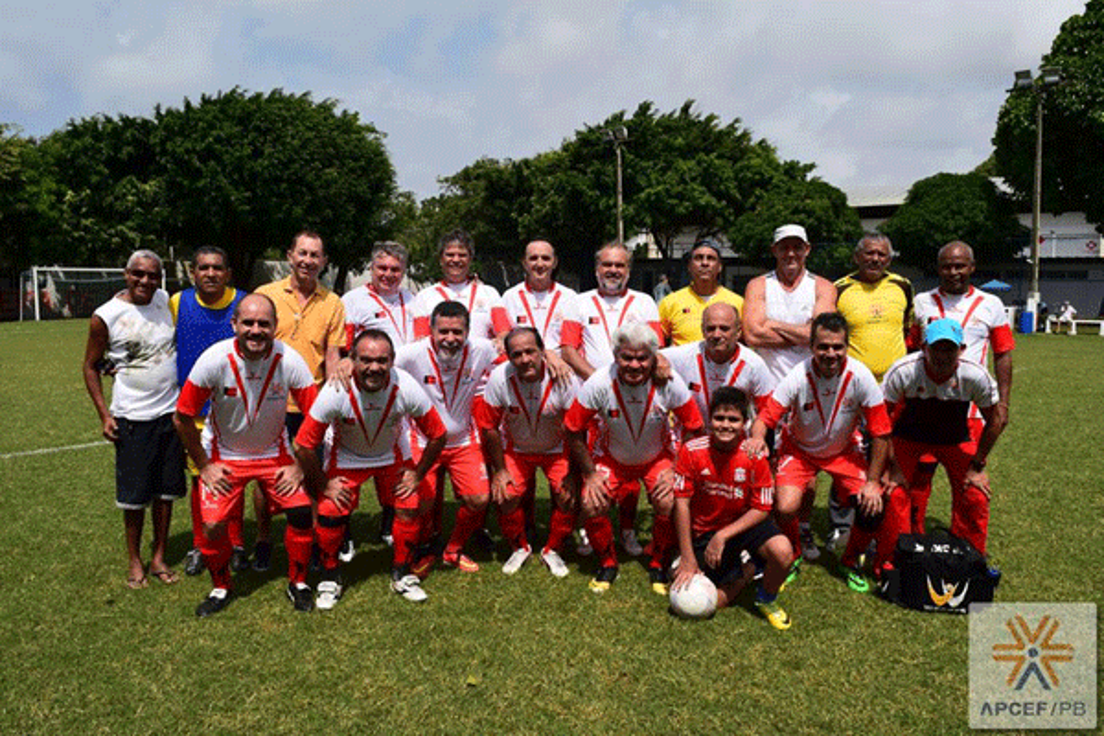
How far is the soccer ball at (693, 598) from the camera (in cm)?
461.7
